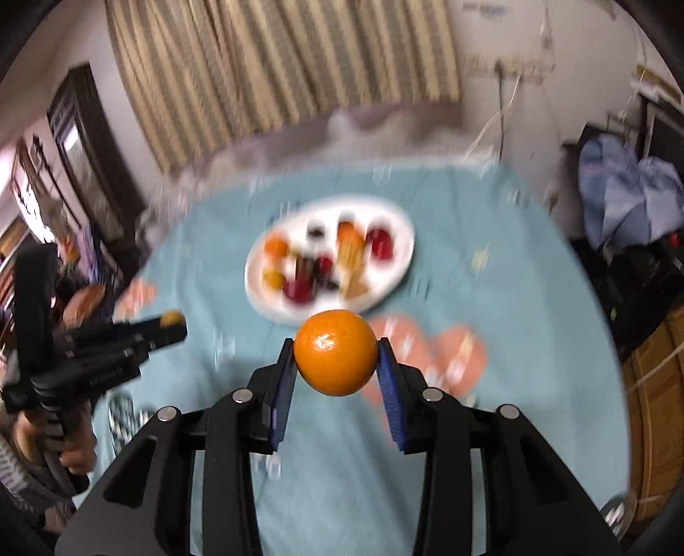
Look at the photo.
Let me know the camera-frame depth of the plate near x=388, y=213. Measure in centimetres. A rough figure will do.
41cm
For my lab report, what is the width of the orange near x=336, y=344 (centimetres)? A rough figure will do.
3cm
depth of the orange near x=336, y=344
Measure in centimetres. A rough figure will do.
10cm
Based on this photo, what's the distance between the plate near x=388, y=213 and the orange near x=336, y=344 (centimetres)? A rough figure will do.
34cm
